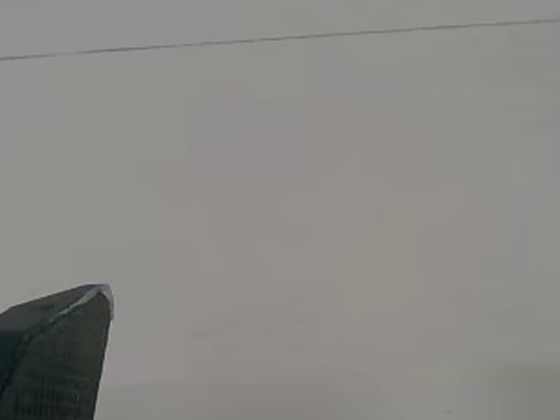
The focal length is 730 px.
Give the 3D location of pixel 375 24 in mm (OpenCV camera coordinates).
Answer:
(31, -59, 235)

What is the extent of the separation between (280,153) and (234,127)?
0.062ft

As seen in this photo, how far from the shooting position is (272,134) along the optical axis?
201 mm

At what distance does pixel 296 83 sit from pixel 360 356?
0.344 ft

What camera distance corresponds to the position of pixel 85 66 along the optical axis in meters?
0.240

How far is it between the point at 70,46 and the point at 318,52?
3.36 inches

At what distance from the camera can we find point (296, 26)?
9.49 inches

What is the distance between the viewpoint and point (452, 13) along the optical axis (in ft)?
0.767

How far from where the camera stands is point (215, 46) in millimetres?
238

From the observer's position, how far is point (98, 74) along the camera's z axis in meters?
0.235

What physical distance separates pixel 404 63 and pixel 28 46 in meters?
0.129

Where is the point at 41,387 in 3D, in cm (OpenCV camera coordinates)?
(-2.4, 1.8, 7.4)

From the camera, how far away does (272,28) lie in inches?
9.53

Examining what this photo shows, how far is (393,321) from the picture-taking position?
14.3cm

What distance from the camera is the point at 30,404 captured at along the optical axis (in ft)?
0.234

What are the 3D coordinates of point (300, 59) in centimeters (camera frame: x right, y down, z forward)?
(0.6, -4.6, 22.7)

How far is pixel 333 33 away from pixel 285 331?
122 mm
